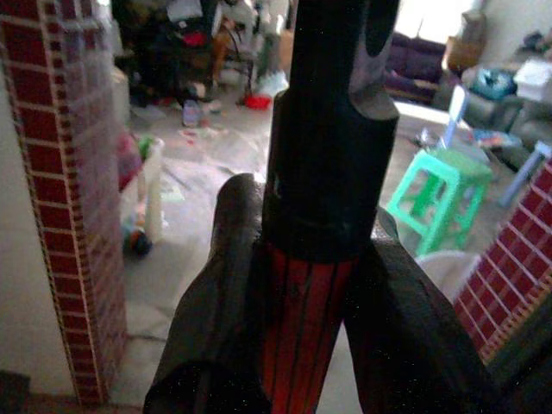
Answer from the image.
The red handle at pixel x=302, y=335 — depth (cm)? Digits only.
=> 7.9
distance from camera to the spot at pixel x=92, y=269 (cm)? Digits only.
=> 63.3
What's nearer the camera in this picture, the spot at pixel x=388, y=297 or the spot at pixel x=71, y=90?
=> spot at pixel x=388, y=297
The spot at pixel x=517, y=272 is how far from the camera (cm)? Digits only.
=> 78.1
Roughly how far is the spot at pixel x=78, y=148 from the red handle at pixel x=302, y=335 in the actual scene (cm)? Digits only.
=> 52.9
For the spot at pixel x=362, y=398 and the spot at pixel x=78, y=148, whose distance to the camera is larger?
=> spot at pixel x=78, y=148
